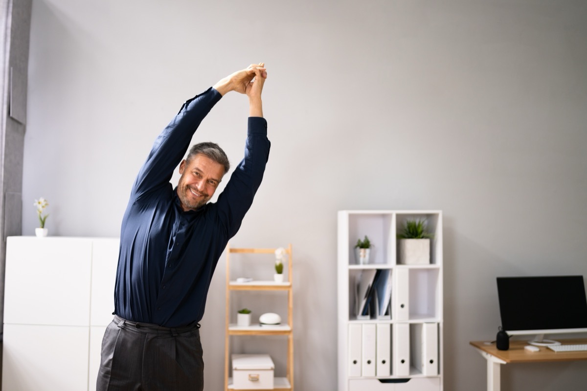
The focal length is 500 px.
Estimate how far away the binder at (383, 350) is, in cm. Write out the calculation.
Opposite edges: (383, 323), (383, 376)
Real size ≈ 35.0 cm
Size in the image = 376 - 323 = 53 px
Distance from the camera = focal length * real size / size in the image = 500 * 35.0 / 53 = 330.2 cm
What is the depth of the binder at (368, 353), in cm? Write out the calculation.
Opposite edges: (369, 323), (368, 376)
Real size ≈ 34.8 cm
Size in the image = sqrt((369 - 368)^2 + (376 - 323)^2) = 53 px
Distance from the camera = focal length * real size / size in the image = 500 * 34.8 / 53 = 328.3 cm
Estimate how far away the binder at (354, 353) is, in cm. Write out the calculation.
Opposite edges: (354, 323), (354, 377)
Real size ≈ 35.3 cm
Size in the image = 377 - 323 = 54 px
Distance from the camera = focal length * real size / size in the image = 500 * 35.3 / 54 = 326.9 cm
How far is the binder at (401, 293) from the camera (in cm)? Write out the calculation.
Opposite edges: (400, 267), (400, 320)
Real size ≈ 35.4 cm
Size in the image = 320 - 267 = 53 px
Distance from the camera = focal length * real size / size in the image = 500 * 35.4 / 53 = 334.0 cm
